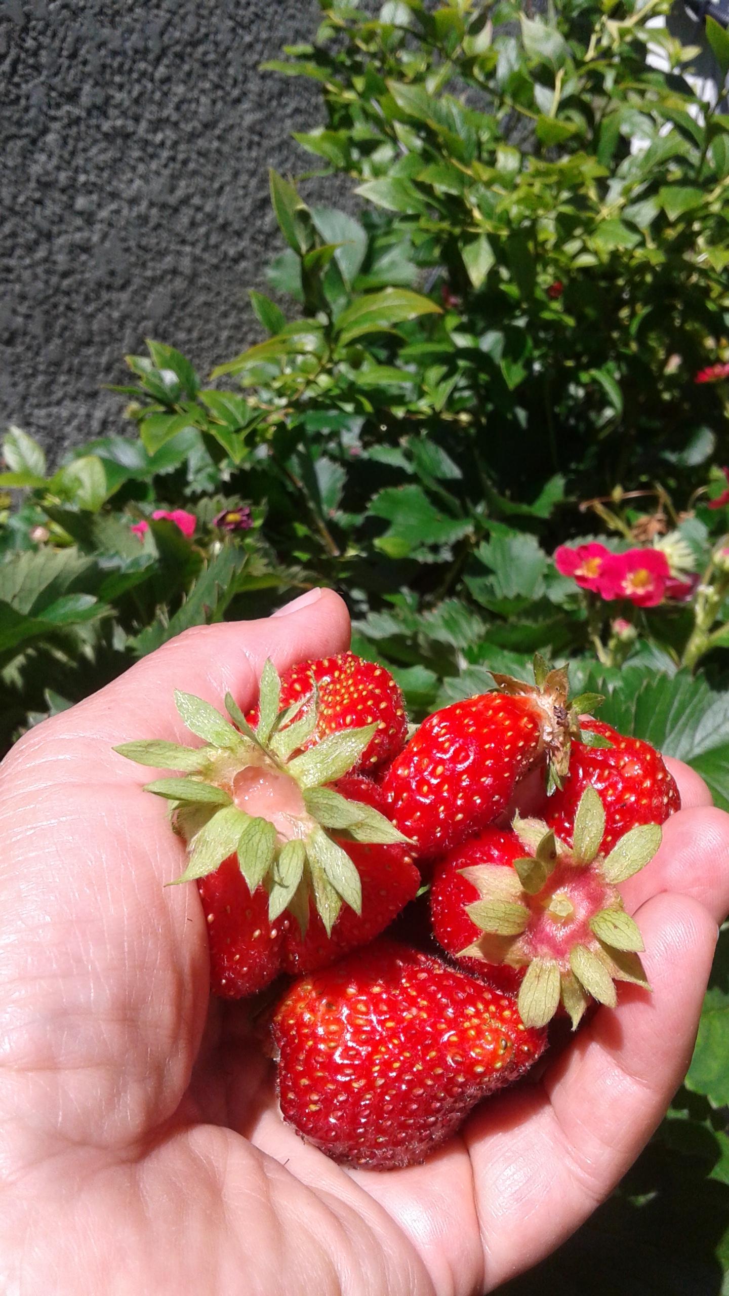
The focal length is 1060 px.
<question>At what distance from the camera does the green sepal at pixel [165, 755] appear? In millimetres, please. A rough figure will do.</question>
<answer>161 millimetres</answer>
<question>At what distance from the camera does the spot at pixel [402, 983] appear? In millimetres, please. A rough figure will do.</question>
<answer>174 millimetres</answer>
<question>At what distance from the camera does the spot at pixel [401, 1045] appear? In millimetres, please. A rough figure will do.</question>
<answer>166 millimetres</answer>
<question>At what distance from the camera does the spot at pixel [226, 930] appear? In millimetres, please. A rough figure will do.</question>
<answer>170 millimetres</answer>
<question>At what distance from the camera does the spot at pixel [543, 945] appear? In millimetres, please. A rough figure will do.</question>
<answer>166 millimetres</answer>
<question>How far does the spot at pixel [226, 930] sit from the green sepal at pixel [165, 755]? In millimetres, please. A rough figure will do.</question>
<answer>31 millimetres</answer>
